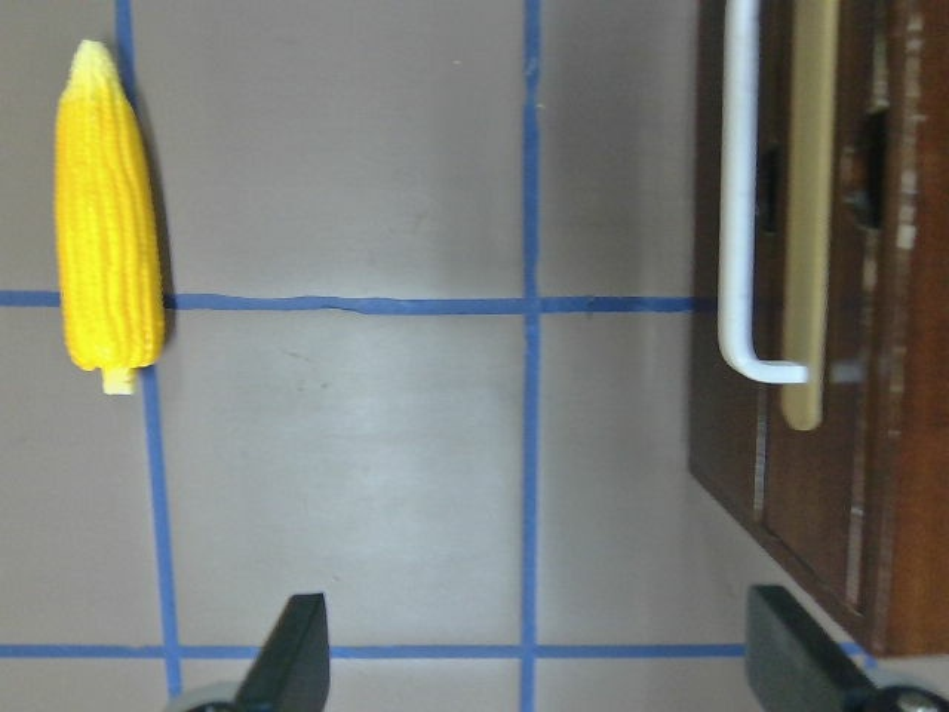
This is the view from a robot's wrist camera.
gripper approach distance the corn at (107, 241) (cm) = 20.7
the corn at (107, 241) L/R of the fingertips = left
